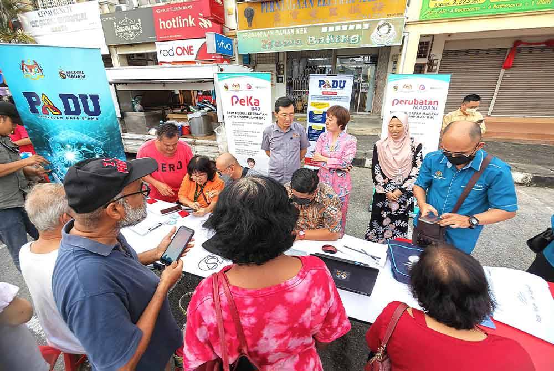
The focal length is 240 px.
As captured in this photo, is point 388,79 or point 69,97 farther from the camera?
point 388,79

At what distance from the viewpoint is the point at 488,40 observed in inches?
320

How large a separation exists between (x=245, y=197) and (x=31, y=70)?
3.86 meters

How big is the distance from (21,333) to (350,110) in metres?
11.2

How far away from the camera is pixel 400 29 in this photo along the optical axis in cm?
675

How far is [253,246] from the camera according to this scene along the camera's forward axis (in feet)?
2.82

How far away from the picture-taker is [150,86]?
5641mm

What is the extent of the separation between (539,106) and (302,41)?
8.62m

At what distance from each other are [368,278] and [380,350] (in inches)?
22.3

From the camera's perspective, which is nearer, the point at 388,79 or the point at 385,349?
the point at 385,349

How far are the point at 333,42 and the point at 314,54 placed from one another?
2695 mm

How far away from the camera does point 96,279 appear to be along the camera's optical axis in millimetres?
997

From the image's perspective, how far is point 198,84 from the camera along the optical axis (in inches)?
208

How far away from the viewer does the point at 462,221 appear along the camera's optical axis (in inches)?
72.7

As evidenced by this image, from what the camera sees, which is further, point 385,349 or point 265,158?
point 265,158

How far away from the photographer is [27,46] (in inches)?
112

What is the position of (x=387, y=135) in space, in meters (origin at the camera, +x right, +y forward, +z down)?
(1.52, 3.29, -0.69)

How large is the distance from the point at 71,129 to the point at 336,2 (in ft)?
25.0

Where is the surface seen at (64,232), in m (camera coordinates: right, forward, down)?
(-1.00, 1.12, 0.22)

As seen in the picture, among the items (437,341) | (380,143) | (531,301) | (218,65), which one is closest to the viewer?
(437,341)

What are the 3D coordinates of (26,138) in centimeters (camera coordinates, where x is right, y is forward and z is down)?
(-380, 362, -72)

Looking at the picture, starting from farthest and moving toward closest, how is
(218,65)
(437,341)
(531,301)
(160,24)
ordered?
(160,24)
(218,65)
(531,301)
(437,341)

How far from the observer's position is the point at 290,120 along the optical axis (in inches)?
134
